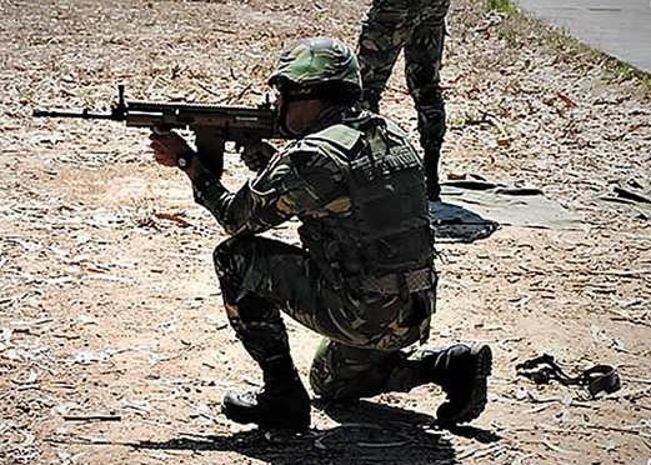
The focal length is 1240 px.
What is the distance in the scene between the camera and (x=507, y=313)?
18.8 ft

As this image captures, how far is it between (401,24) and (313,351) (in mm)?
2532

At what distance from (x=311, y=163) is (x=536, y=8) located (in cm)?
1275

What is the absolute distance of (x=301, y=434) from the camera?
14.2ft

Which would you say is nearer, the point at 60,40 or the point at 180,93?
the point at 180,93

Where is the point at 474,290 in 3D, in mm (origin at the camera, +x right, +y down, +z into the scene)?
(727, 284, 6037)

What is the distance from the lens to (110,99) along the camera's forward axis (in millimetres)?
10313

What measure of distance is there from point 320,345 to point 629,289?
2.10 m

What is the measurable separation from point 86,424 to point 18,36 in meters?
9.89

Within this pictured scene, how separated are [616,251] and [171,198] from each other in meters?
2.64

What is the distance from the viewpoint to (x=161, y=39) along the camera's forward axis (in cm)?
1360

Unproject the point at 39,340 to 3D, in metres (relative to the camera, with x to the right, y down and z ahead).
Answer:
(-1.18, 0.44, 5.12)

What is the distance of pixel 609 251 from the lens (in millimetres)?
6664

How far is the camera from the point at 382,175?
4057 mm

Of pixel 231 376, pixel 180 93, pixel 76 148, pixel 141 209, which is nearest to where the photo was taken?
pixel 231 376

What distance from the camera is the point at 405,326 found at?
417 cm

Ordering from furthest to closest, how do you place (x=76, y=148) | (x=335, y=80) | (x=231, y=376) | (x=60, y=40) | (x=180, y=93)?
(x=60, y=40)
(x=180, y=93)
(x=76, y=148)
(x=231, y=376)
(x=335, y=80)

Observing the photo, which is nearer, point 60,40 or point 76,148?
point 76,148

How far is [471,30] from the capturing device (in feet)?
48.6

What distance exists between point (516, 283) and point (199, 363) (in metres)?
1.87

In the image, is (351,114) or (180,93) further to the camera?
(180,93)

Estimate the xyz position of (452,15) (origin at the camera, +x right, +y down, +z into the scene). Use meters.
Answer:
(1.65, -2.81, 15.96)

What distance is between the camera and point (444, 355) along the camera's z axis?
14.2 ft
